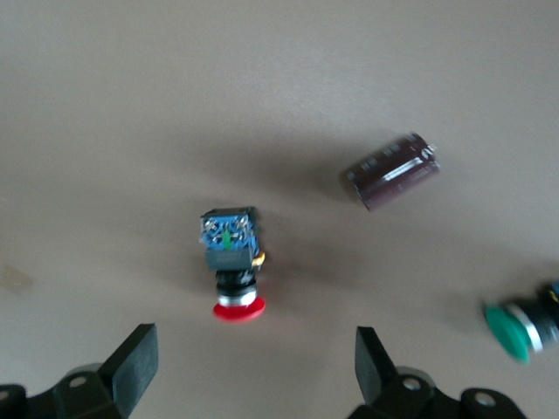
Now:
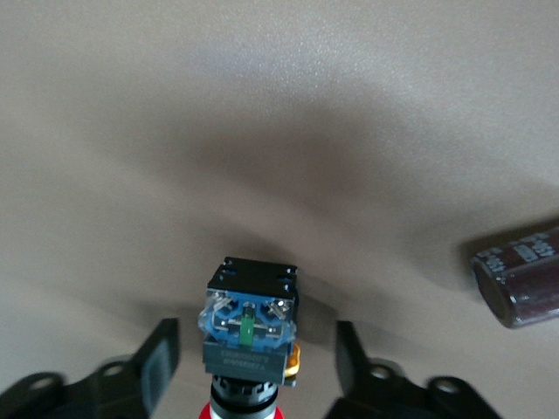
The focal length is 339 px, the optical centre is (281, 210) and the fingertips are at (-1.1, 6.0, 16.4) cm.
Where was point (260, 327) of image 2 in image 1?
[234, 236]
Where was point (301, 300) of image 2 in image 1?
[259, 226]
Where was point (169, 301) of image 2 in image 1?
[183, 250]
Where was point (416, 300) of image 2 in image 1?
[328, 213]
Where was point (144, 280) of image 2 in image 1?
[166, 240]
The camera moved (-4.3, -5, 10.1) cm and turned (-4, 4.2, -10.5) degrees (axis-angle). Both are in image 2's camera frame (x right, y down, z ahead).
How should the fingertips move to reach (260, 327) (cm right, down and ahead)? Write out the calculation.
Same point in image 1: (234, 236)
Lens distortion: small
Corrected for the turn = (234, 236) rotated by (4, -4.2, 10.5) degrees = (207, 201)
Disparity in y = 201 − 327 = -126 px
Pixels from centre = 201 − 210 = -9 px
Depth = (focal length × move down − pixels from centre × move ahead) ÷ disparity = (339 × (-5) − (-9) × 10.1) ÷ (-126) = (-1695 − (-90.9)) ÷ (-126) = -1604.1 ÷ (-126) = 12.7 cm
Right of the camera = (x − centre x) × depth ÷ focal length = (260 − 281) × 12.7 ÷ 339 = -0.8 cm
Down from the camera = (y − centre y) × depth ÷ focal length = (327 − 210) × 12.7 ÷ 339 = 4.4 cm
Offset = (right, down, depth) − fingertips = (-0.8, 4.4, 12.7) − (-1.1, 6.0, 16.4) = (0.3, -1.6, -3.7) cm
If I closed now, would that point be between the fingertips? no
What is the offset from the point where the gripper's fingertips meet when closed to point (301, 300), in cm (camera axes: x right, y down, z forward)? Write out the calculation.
Same point in image 1: (259, 226)
Lens distortion: small
Corrected for the turn = (259, 226) rotated by (4, -4.2, 10.5) degrees = (234, 196)
Disparity in y = 196 − 300 = -104 px
Pixels from centre = 196 − 210 = -14 px
Depth = (focal length × move down − pixels from centre × move ahead) ÷ disparity = (339 × (-5) − (-14) × 10.1) ÷ (-104) = (-1695 − (-141.4)) ÷ (-104) = -1553.6 ÷ (-104) = 14.9 cm
Right of the camera = (x − centre x) × depth ÷ focal length = (301 − 281) × 14.9 ÷ 339 = 0.9 cm
Down from the camera = (y − centre y) × depth ÷ focal length = (300 − 210) × 14.9 ÷ 339 = 4.0 cm
Offset = (right, down, depth) − fingertips = (0.9, 4.0, 14.9) − (-1.1, 6.0, 16.4) = (2.0, -2.0, -1.5) cm
If I closed now, would that point be between the fingertips? no
